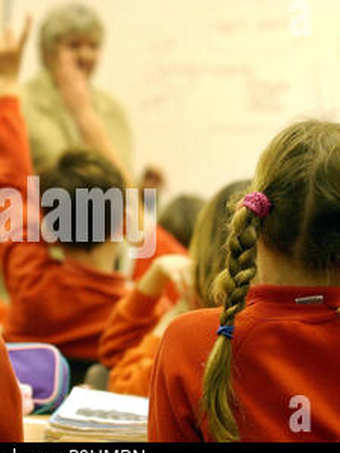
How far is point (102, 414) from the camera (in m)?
3.534
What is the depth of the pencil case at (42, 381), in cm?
377.0
